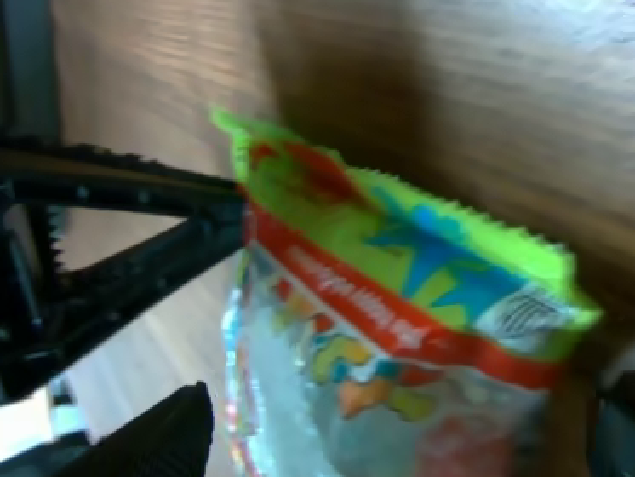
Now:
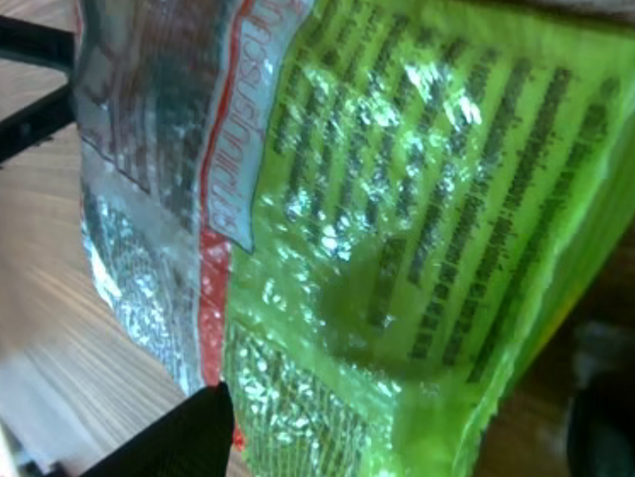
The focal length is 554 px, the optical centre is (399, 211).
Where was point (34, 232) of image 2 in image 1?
hidden
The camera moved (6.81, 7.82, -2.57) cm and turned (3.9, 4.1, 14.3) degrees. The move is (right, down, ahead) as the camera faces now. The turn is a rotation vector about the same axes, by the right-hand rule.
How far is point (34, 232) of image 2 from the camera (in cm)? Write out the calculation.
In image 1: hidden, so can't triangulate
Depth: about 30.8 cm
